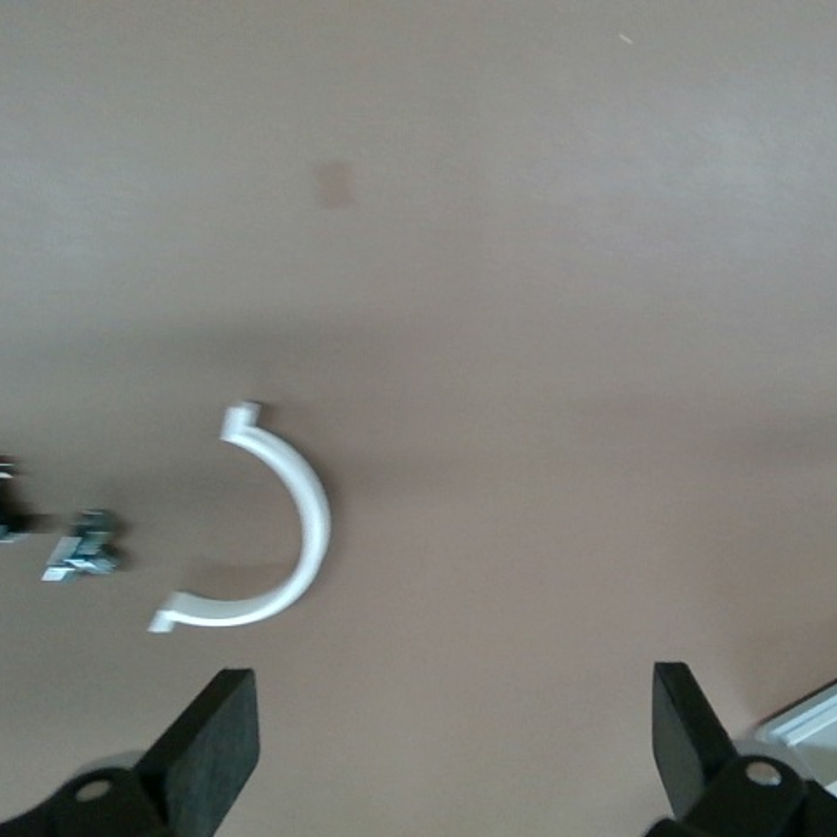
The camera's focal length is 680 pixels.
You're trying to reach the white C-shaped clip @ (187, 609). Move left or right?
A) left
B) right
A
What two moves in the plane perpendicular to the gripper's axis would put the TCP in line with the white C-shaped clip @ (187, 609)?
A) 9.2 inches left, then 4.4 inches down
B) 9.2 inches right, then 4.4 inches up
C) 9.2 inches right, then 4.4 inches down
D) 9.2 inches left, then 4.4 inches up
A
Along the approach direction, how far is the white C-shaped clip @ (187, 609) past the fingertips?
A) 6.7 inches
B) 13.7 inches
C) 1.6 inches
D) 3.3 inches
B
